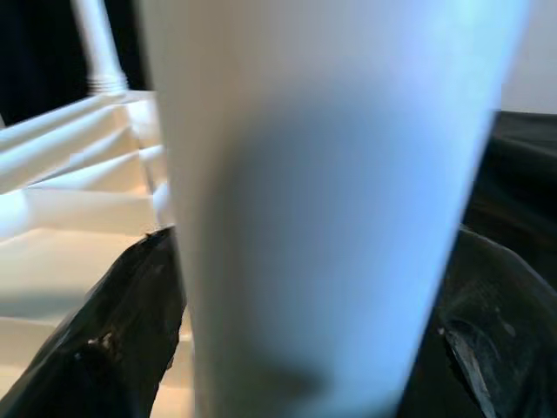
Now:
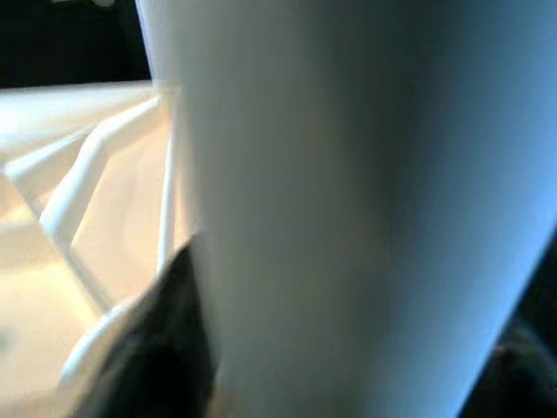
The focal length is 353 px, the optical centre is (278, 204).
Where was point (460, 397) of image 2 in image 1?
out of view
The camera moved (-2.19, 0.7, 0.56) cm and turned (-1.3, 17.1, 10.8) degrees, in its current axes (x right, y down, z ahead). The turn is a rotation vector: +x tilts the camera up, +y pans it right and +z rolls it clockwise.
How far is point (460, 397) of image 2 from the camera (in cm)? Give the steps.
In image 1: out of view, so can't triangulate
Depth by eye ≈ 6.3 cm
